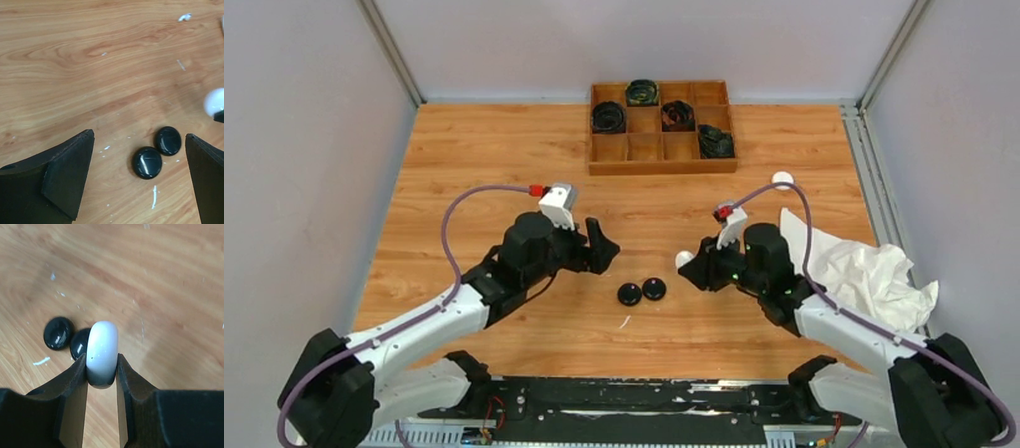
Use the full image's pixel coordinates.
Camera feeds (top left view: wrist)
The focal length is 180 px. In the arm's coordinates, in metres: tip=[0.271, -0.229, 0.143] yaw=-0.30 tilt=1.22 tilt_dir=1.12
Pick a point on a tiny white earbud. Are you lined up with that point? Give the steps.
Tiny white earbud: at (184, 17)
Spot straight below the gripper: (102, 150)
Gap right in the picture ≈ 0.150 m
Gap up in the picture ≈ 0.294 m
Picture right, in the arm's axes = (cos(yaw), sin(yaw)) = (cos(-0.30), sin(-0.30)) = (0.955, -0.296)
Picture up, in the arm's axes = (-sin(yaw), cos(yaw)) = (0.296, 0.955)
Move = gap right × picture right + gap up × picture up = 0.150 × (0.955, -0.296) + 0.294 × (0.296, 0.955) = (0.230, 0.236) m
New position = tip + move = (0.271, -0.229) + (0.230, 0.236) = (0.501, 0.007) m
Distance to move = √(0.230² + 0.236²) = 0.330 m
Lined up (within 0.02 m)? 0.330 ≥ 0.02, so no
